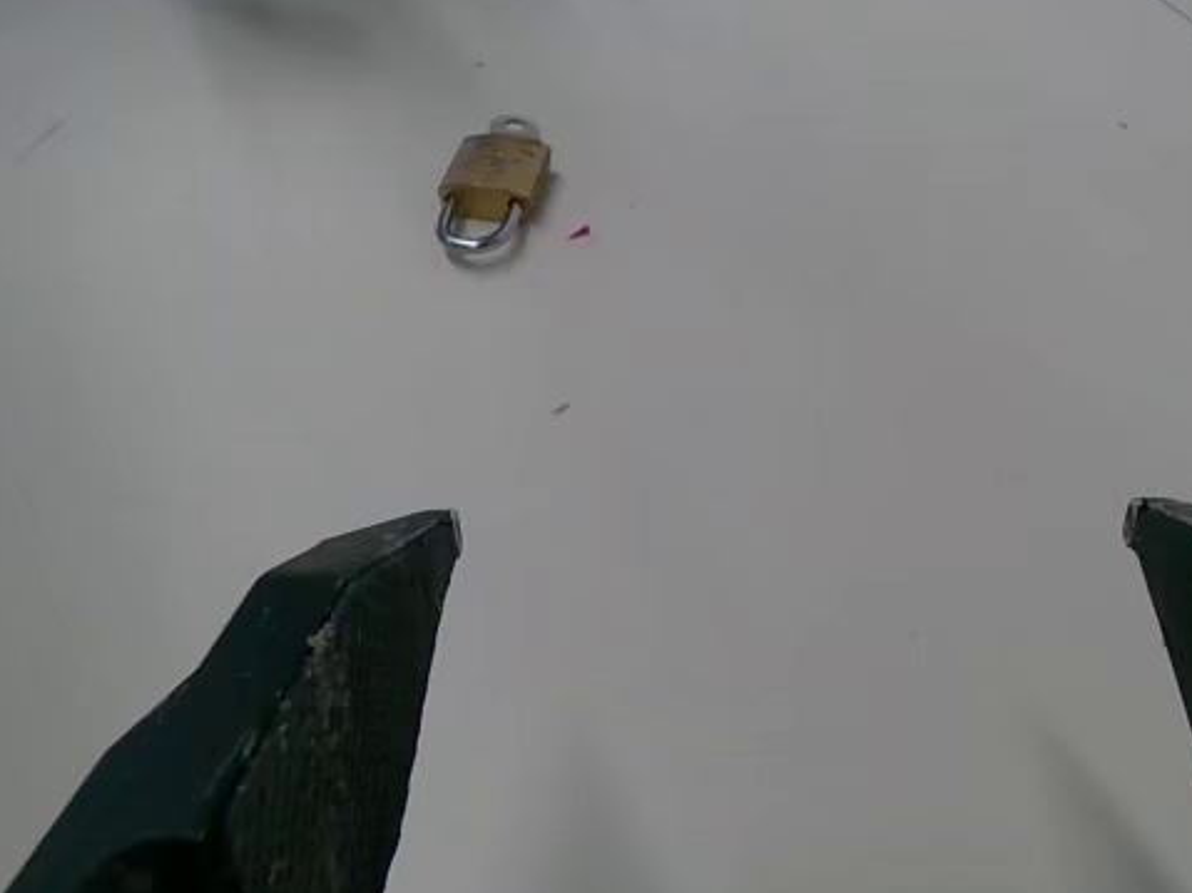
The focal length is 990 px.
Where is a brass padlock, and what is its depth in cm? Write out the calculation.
Pixel: (496, 180)
Edge pixels: (452, 167), (533, 216)
Size in pixels = √((533 - 452)² + (216 - 167)²) = 95 px
Real size ≈ 2.4 cm
Depth = focal length × real size / size in pixels = 990 × 2.4 / 95 = 25.0 cm
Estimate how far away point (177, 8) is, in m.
0.287
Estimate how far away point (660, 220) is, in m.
0.234
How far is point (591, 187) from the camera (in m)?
0.241
